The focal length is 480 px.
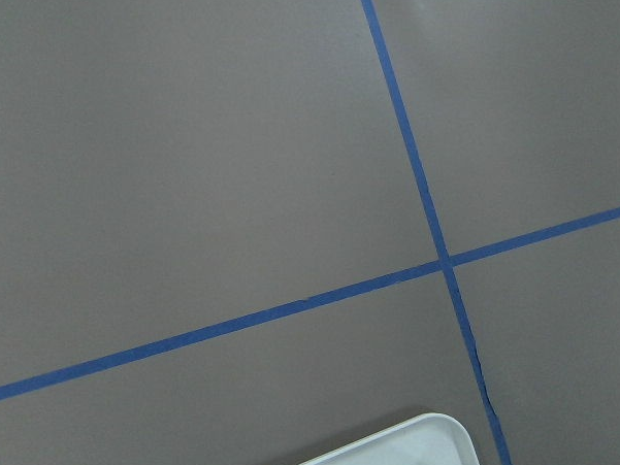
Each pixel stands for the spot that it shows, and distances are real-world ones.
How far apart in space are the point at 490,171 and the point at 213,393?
319mm

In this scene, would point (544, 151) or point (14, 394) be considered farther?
point (544, 151)

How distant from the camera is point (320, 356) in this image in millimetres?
406

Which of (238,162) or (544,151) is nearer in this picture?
(238,162)

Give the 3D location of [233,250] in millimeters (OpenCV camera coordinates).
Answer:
(-65, 15, 406)

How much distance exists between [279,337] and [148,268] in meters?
0.122

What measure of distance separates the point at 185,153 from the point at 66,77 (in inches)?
4.59

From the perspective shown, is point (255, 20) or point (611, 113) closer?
point (255, 20)

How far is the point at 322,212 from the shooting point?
1.388ft

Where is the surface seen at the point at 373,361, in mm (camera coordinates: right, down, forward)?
(55, 111, 413)

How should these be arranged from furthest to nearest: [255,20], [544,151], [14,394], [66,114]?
[544,151] → [255,20] → [66,114] → [14,394]

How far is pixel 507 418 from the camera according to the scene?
426 mm

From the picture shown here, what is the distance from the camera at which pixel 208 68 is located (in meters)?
0.423

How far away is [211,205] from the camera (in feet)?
1.338

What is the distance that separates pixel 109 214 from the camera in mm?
393

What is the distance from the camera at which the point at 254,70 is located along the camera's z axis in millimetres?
430

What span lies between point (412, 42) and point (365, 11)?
0.053m

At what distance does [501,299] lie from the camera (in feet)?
1.445

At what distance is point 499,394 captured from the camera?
1.402 ft

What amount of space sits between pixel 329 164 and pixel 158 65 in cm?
17.2

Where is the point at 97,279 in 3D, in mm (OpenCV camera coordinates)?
(-171, 38, 384)

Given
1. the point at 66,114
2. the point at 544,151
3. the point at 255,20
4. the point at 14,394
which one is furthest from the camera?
the point at 544,151

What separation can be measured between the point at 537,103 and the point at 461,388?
28.3cm
